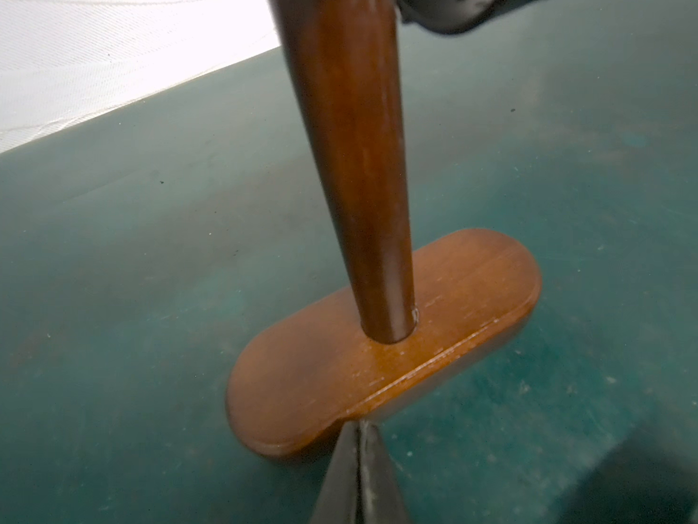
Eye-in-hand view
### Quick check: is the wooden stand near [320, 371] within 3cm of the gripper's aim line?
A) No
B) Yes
B) Yes

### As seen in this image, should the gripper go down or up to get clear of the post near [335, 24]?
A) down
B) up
A) down

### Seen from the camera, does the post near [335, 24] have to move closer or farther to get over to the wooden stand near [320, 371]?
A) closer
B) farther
B) farther

